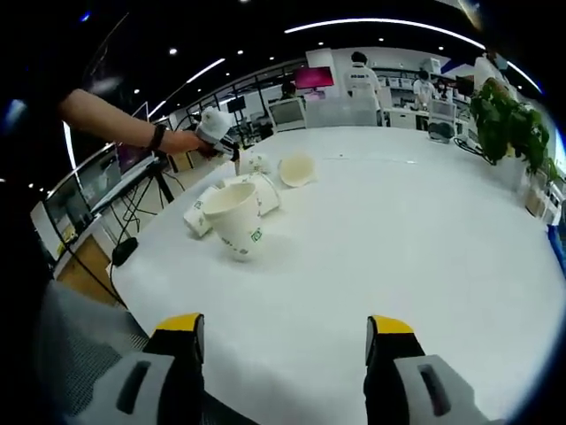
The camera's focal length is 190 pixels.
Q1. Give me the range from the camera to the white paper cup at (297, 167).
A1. roughly 38.9 cm

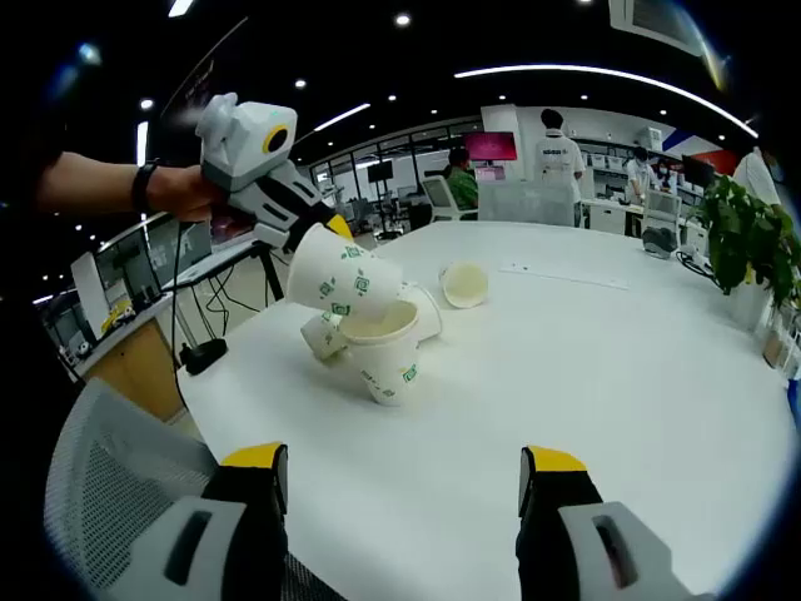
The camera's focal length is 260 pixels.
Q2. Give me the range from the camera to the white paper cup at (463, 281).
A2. roughly 40.5 cm

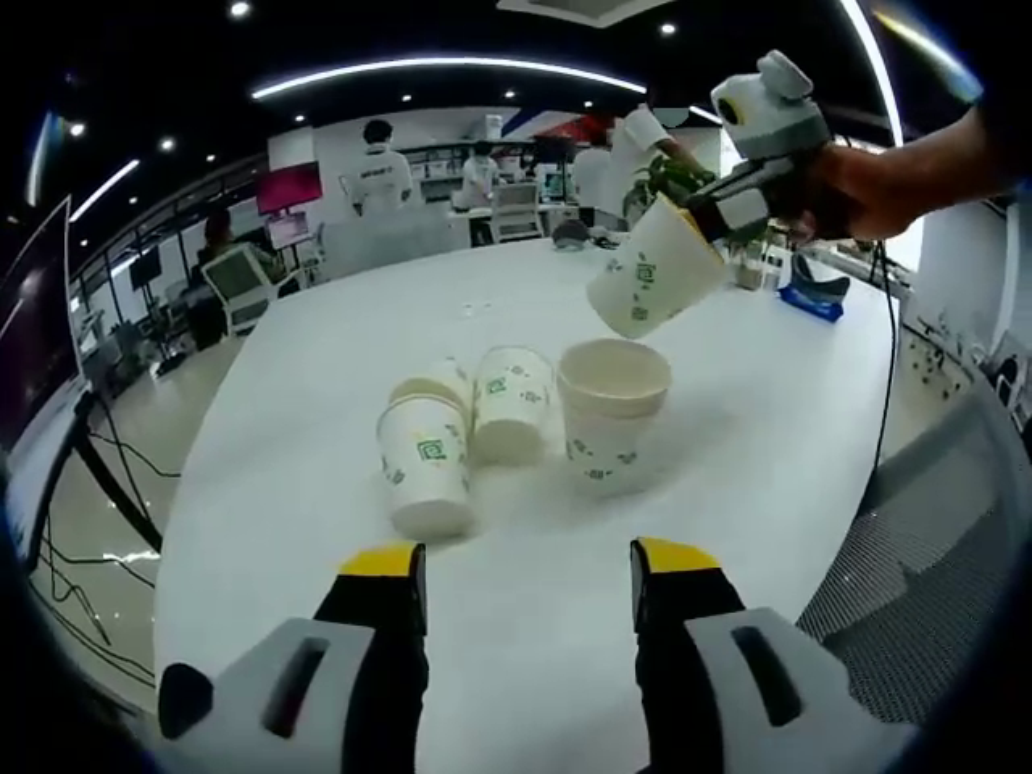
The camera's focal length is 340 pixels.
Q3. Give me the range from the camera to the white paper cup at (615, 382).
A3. roughly 21.7 cm

